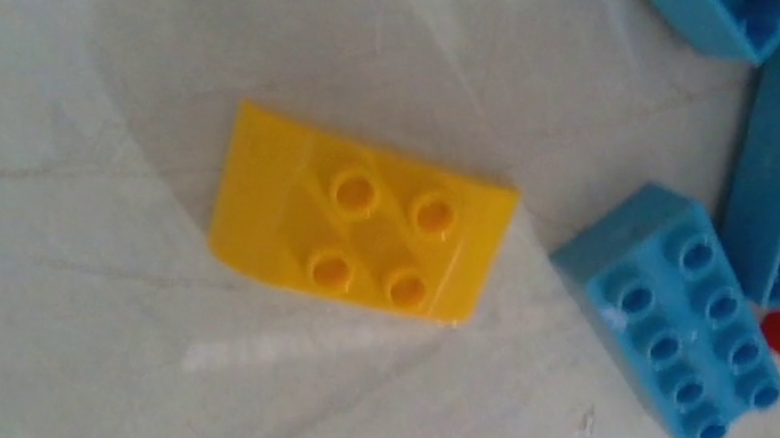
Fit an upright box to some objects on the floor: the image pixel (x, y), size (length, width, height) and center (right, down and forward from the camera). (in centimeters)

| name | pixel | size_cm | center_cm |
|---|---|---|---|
| yellow toy brick | [300, 207] | [5.7, 3.1, 2.2] | [-0.6, 0.0, 13.1] |

